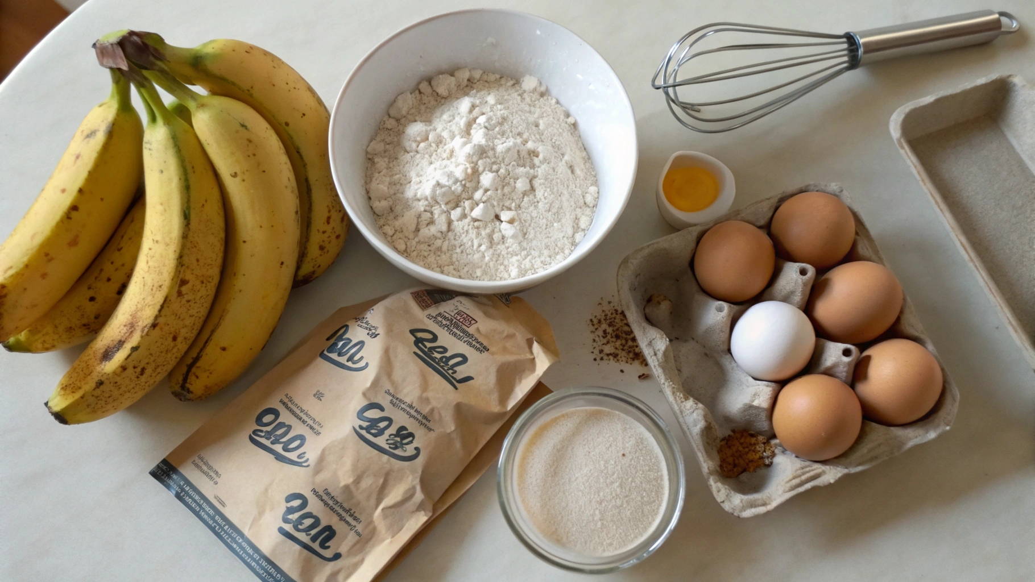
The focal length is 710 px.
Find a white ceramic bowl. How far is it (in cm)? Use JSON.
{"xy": [500, 57], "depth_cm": 42.6}
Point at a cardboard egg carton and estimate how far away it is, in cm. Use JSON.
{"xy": [736, 394], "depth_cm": 38.9}
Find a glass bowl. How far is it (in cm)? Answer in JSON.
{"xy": [520, 513], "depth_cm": 36.5}
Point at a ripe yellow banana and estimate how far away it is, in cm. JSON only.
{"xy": [155, 275], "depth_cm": 34.2}
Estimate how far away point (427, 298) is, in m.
0.397
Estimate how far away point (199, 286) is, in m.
0.350
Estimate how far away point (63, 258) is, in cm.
35.3
